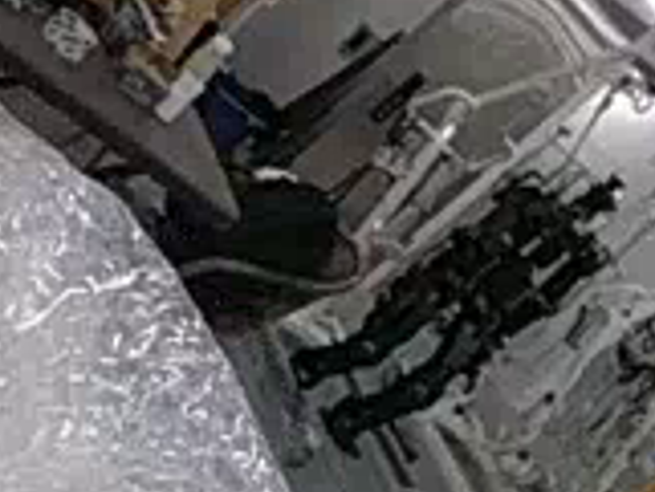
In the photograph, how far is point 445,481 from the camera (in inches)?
161.79

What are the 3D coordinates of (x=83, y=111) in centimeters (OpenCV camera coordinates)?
(-40.1, -22.0, 140.2)

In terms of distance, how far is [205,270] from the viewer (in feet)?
6.084

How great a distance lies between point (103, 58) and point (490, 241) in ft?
5.992

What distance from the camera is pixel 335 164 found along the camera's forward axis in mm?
5033

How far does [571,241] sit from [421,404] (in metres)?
0.809

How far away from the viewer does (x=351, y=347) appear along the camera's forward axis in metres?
3.210

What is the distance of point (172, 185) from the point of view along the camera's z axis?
1.555 meters

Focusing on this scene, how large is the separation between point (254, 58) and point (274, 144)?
938mm

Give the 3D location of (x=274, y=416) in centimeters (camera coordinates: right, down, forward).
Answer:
(-19.6, 59.4, 312.3)

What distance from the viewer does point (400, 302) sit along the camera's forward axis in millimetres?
3146

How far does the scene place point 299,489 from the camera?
9.764 feet

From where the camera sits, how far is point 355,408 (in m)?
3.474

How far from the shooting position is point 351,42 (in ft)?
18.974

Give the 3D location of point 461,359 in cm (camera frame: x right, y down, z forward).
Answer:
(47.3, 41.5, 339.7)

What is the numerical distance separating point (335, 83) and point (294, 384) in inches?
90.82
